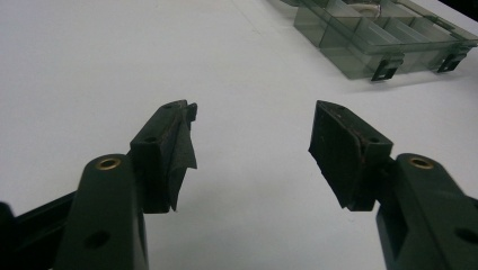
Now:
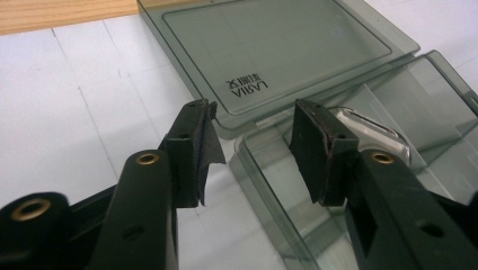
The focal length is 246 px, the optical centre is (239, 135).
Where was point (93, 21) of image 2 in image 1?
out of view
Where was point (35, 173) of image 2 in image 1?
[216, 12]
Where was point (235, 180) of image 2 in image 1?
[296, 30]
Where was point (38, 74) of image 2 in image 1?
out of view
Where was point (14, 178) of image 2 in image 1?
[209, 12]
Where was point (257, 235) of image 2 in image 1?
[307, 44]
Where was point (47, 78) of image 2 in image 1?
out of view
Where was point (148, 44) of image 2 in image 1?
out of view
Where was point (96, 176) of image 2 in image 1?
[238, 17]
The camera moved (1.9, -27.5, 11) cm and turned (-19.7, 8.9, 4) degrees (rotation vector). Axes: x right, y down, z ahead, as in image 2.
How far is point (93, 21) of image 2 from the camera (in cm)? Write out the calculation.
Match in image 1: out of view, so can't triangulate
Depth by eye: about 17.3 cm
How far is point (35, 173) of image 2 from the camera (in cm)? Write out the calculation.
Match in image 1: (216, 12)
Lens distortion: small
Without the rotation = (216, 12) rotated by (19.7, -8.9, -4) degrees = (148, -126)
Parallax in y = -126 - 173 = -299 px
Pixels from centre = -126 - 135 = -261 px
Depth = (focal length * move down - pixels from centre * move ahead) / parallax = (246 * (-27.5) - (-261) * 11) / (-299) = (-6765 - (-2871)) / (-299) = -3894 / (-299) = 13.0 cm
